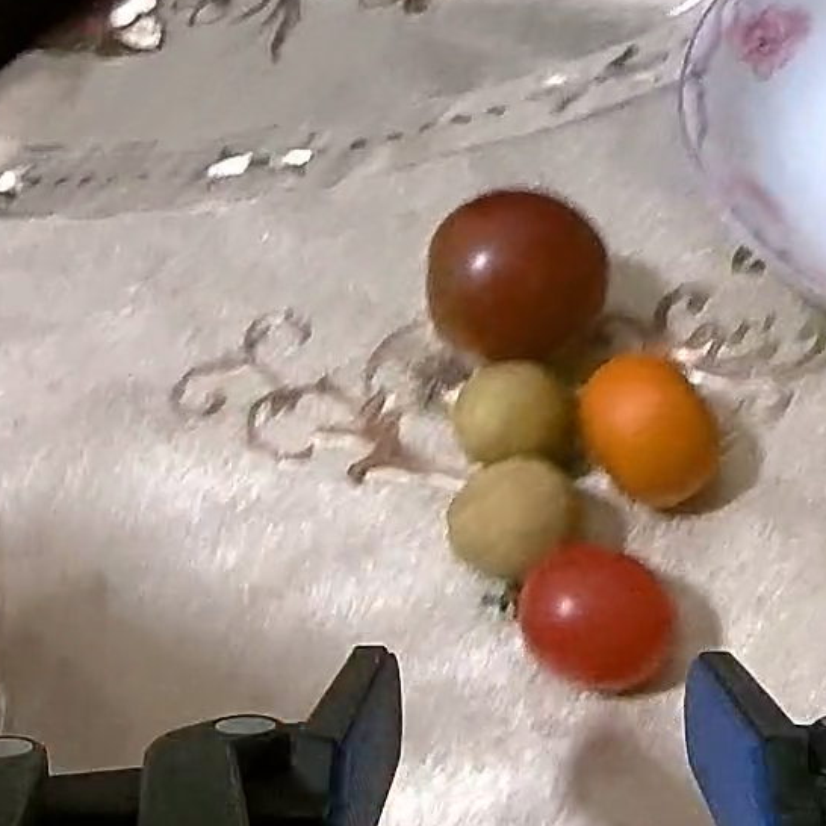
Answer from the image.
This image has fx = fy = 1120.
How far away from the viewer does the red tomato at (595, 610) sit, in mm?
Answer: Maybe 200 mm.
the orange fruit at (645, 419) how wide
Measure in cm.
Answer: Approximately 2.4 cm.
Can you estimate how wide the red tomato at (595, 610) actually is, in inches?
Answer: 1.1 in, roughly.
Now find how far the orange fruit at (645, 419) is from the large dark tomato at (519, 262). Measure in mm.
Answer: Straight line: 46 mm.
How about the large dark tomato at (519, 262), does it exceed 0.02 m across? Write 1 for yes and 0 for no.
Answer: 1
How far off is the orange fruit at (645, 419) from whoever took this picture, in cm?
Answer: 22.0 cm, roughly.
